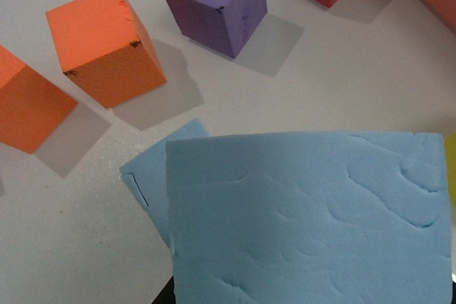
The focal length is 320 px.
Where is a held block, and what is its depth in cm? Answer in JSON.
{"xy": [307, 241], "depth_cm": 6.3}
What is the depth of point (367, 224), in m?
0.06
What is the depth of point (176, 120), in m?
0.27
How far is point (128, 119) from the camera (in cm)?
27.9
